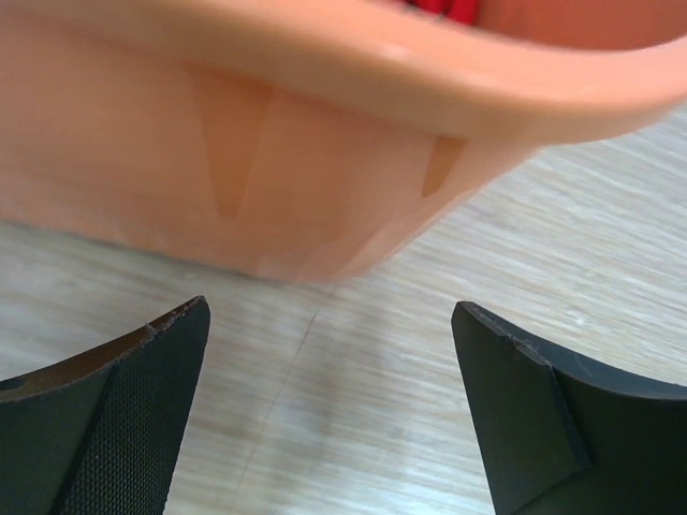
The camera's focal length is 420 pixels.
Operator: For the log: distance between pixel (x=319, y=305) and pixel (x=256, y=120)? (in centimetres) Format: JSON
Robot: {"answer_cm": 14.3}
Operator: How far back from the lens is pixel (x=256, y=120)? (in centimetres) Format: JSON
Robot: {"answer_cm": 7.8}
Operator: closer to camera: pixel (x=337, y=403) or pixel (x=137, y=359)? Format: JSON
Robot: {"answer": "pixel (x=137, y=359)"}
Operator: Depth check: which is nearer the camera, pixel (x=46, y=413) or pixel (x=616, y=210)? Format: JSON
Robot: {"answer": "pixel (x=46, y=413)"}
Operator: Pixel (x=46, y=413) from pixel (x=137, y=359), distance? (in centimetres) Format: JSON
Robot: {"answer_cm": 3.0}
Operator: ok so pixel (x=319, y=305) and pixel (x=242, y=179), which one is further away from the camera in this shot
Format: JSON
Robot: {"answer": "pixel (x=319, y=305)"}
